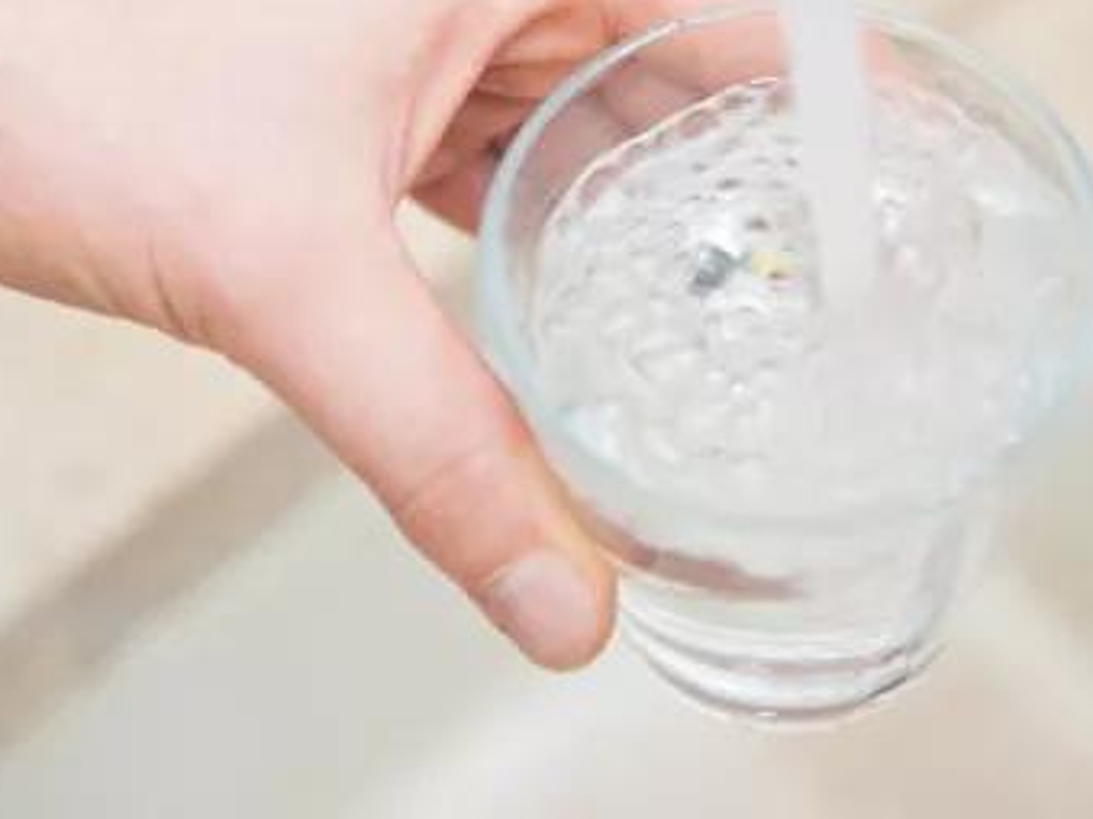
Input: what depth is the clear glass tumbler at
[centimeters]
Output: ~49.8cm.
